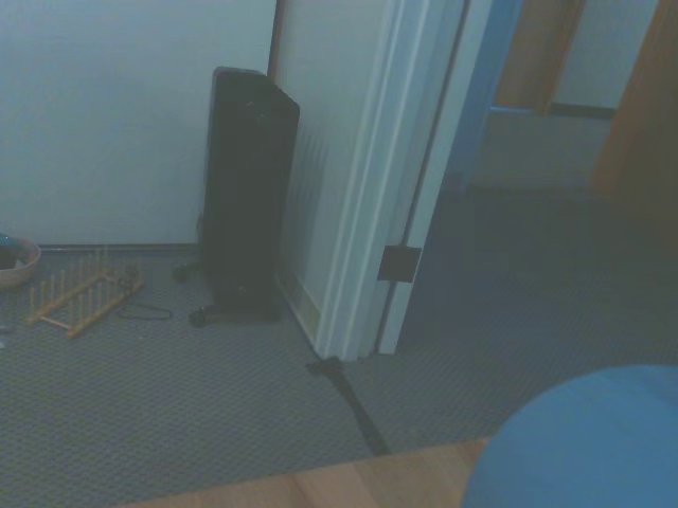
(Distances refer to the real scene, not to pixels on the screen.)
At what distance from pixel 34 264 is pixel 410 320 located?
3.795 ft

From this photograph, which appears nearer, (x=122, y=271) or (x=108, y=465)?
(x=108, y=465)

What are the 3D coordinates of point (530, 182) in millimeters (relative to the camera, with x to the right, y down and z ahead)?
(1107, -432, 3755)

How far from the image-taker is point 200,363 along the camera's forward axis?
1728mm

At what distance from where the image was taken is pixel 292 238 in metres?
2.059

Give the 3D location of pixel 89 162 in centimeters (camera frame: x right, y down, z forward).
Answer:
(-77.0, -29.7, 203.9)

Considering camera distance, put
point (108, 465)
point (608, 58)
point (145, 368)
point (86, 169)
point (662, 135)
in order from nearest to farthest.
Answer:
point (108, 465) → point (145, 368) → point (86, 169) → point (662, 135) → point (608, 58)

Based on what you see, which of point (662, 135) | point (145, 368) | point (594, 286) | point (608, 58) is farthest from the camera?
point (608, 58)

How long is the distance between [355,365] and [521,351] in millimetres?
589

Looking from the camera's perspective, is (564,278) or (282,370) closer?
(282,370)

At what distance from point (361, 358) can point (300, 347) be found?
18.0 cm

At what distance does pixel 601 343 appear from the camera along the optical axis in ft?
7.327

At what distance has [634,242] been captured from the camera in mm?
3180

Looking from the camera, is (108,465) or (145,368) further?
(145,368)

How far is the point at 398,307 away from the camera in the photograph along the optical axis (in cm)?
185.0

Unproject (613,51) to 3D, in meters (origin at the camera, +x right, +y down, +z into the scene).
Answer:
(2.090, -1.566, 4.974)

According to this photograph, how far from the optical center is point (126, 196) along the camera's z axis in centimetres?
213.1

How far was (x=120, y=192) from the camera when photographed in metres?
2.116

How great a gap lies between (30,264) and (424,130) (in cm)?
118.1

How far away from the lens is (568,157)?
174.09 inches

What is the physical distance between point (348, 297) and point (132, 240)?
85.8 centimetres

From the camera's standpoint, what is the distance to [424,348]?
1.993 metres

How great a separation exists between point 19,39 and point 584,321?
6.648ft
